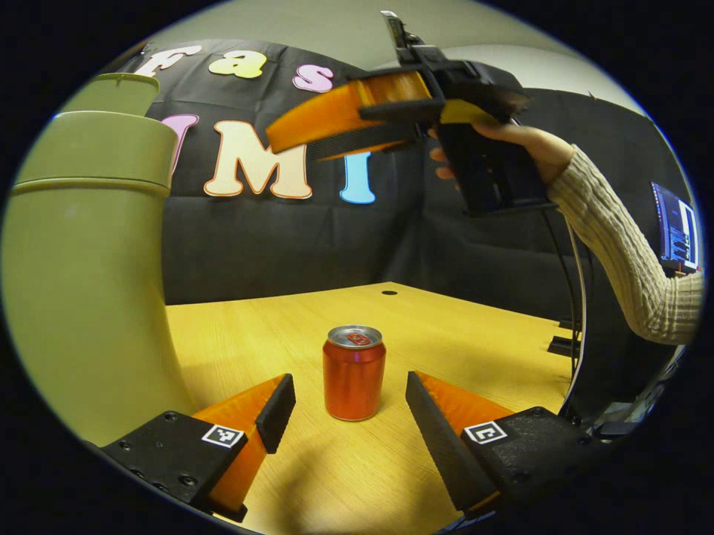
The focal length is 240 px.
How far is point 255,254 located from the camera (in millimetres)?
648

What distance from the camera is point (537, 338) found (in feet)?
1.261

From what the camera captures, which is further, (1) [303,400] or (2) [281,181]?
(2) [281,181]

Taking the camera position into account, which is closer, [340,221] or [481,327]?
[481,327]

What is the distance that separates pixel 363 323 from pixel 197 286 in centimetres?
46.6

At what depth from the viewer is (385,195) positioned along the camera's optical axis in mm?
933

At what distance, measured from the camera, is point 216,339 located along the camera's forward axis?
0.366 meters

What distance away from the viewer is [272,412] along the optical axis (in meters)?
0.090

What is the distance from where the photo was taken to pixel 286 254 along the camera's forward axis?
0.712m

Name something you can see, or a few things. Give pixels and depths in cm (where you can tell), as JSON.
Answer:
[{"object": "pop can", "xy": [354, 371], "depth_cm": 18.1}, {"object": "wooden desk", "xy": [440, 327], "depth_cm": 49.8}, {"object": "bin", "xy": [89, 275]}, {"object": "screen", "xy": [677, 233]}]

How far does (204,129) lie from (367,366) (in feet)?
2.488

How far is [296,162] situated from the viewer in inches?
26.77

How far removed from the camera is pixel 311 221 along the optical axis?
29.45 inches

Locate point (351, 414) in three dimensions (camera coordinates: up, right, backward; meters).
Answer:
(-0.165, -0.004, -0.193)

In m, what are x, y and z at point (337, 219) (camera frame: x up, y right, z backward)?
(0.189, -0.068, -0.808)

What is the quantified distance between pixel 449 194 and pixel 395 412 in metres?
0.960

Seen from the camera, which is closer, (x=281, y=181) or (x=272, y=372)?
(x=272, y=372)

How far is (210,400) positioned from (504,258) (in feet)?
3.237
